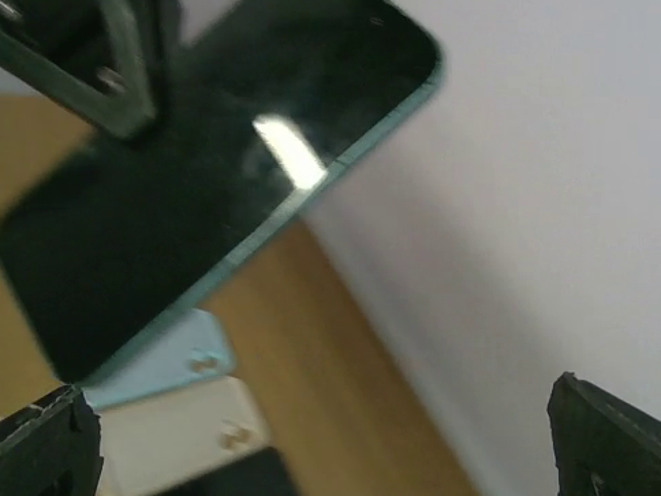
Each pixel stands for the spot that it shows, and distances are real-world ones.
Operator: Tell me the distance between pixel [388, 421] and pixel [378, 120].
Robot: about 51.7cm
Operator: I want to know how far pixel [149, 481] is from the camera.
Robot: about 45.0cm
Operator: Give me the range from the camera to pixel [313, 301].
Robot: about 67.2cm
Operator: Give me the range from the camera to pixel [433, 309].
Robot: about 65.0cm
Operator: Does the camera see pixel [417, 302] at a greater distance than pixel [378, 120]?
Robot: yes
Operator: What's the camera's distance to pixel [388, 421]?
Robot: about 60.8cm
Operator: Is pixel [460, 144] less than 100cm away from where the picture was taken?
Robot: yes
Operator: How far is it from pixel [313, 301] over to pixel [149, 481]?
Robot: about 28.9cm
